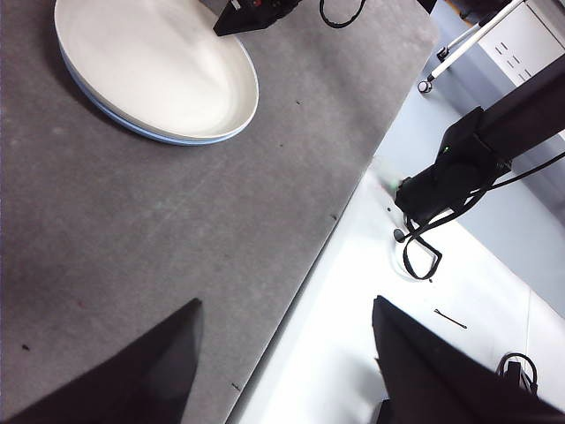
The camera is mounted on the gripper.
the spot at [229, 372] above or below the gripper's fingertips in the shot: below
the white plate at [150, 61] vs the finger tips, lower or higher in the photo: higher
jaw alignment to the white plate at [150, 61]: 14.5 cm left, 7.2 cm up
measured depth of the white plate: 41.7 cm
